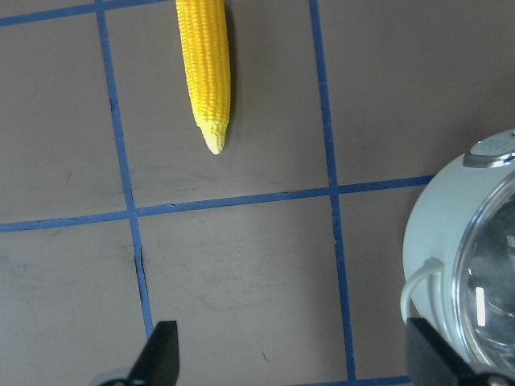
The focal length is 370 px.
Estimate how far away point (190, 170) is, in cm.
43.3
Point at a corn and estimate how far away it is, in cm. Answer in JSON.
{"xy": [203, 27], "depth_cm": 37.7}
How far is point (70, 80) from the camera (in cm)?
42.8
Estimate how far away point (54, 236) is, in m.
0.448
